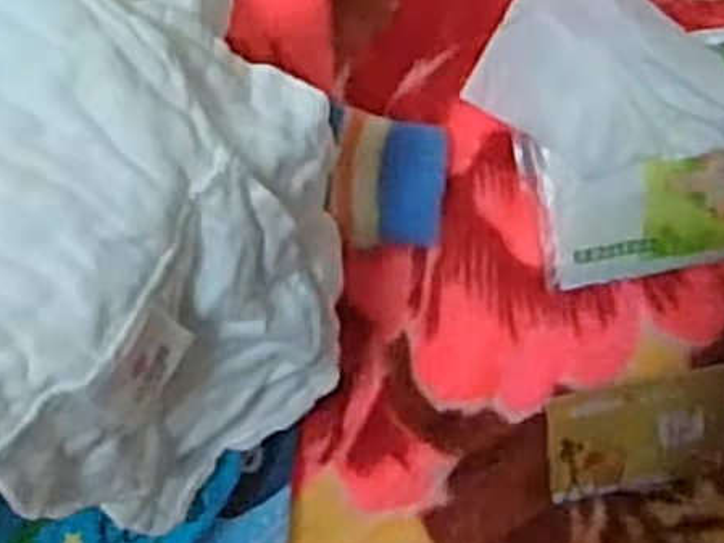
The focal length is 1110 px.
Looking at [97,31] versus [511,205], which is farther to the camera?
[511,205]

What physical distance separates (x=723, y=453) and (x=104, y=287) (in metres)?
0.352

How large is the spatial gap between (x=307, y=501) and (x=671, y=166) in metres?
0.216

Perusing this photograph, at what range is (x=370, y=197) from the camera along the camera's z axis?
47.8cm

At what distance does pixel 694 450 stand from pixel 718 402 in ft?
0.081

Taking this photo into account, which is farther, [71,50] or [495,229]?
[495,229]

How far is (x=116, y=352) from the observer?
28.8cm

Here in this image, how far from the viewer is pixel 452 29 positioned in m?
0.486

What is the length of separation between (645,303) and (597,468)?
0.077 m

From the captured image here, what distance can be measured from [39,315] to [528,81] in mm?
277

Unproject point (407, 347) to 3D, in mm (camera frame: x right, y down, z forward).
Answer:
(19, 33, 496)

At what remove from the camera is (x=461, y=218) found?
497 mm

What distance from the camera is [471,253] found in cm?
50.0

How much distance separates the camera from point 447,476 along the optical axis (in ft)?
1.688

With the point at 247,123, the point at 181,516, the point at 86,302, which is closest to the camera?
the point at 86,302

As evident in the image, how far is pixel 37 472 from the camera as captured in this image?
11.71 inches

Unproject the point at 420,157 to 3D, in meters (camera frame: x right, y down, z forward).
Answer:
(0.024, -0.049, 0.482)

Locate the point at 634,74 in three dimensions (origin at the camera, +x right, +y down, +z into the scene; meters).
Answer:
(0.113, -0.082, 0.481)

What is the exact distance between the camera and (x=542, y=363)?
50.7 cm

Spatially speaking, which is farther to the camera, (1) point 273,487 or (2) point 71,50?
(1) point 273,487

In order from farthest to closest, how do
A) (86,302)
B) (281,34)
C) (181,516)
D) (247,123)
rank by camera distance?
1. (281,34)
2. (181,516)
3. (247,123)
4. (86,302)

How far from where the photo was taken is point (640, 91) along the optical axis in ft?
1.577

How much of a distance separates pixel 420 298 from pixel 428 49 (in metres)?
0.109
